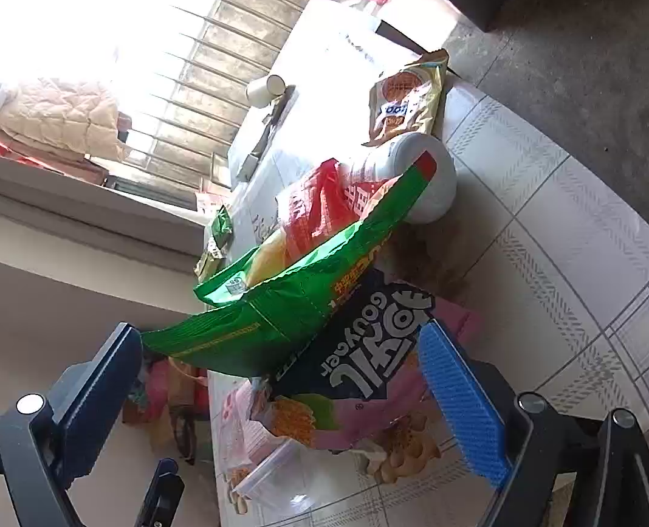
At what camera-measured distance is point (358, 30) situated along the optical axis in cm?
46.6

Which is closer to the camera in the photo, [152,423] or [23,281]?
[23,281]

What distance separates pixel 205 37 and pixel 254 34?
0.30 metres

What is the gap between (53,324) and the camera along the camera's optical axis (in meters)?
1.31

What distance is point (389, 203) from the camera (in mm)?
161

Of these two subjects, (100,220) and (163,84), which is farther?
(163,84)

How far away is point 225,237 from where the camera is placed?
721 mm

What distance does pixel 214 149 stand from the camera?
244.5 cm

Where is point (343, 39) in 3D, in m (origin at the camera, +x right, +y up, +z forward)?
(0.037, 0.341, 0.503)

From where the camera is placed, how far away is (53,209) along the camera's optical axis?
1.22 meters

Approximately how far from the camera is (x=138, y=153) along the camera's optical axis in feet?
7.57

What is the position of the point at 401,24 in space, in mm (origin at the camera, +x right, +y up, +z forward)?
(319, 887, 1186)

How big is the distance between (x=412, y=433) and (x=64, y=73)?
8.059 feet

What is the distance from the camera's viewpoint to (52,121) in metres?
1.44

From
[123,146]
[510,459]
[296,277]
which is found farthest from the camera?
[123,146]

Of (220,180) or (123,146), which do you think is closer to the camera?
(123,146)

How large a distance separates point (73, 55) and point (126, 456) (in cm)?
237.8

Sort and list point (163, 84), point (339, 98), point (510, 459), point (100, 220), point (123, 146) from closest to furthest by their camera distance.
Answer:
point (510, 459)
point (339, 98)
point (100, 220)
point (123, 146)
point (163, 84)

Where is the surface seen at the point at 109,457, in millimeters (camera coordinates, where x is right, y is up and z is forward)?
(-925, -907, 1320)

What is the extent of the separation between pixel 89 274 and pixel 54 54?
65.79 inches

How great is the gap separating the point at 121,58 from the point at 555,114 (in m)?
2.24

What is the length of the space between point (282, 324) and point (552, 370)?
158 millimetres

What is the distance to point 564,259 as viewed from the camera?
0.629 ft
